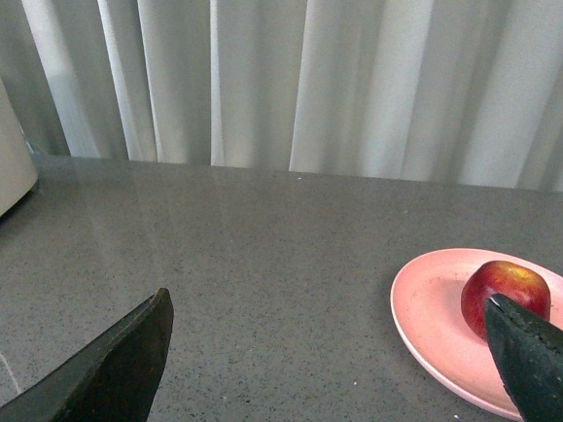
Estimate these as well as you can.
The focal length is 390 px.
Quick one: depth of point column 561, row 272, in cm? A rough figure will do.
48cm
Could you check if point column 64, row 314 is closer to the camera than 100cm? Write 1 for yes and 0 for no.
1
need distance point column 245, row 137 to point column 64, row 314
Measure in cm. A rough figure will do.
43cm
